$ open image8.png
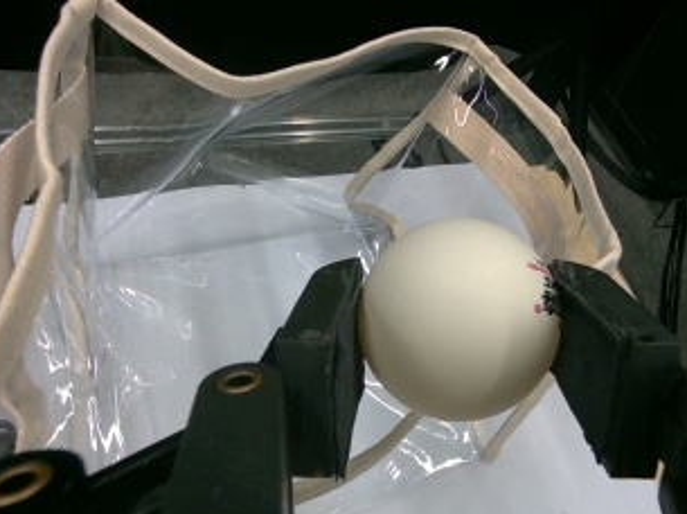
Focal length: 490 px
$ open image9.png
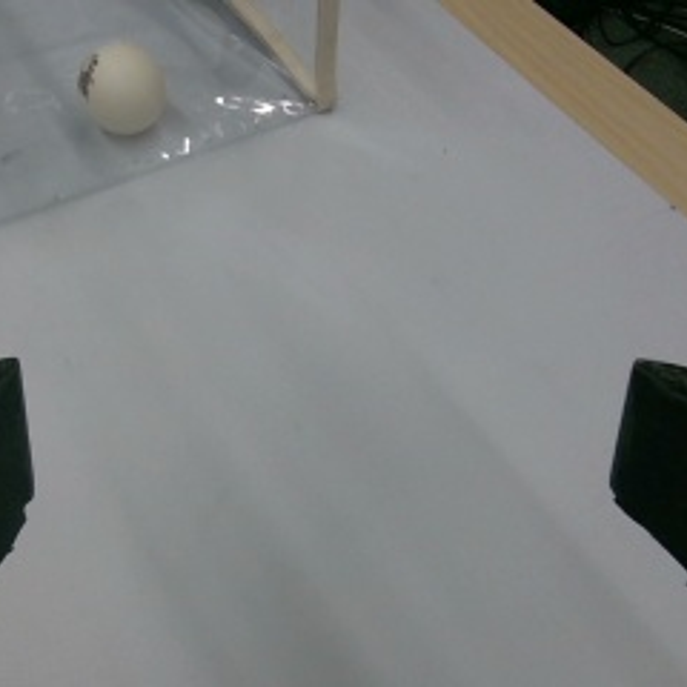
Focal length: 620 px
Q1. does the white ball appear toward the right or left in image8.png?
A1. right

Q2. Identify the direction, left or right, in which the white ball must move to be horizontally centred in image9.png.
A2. right

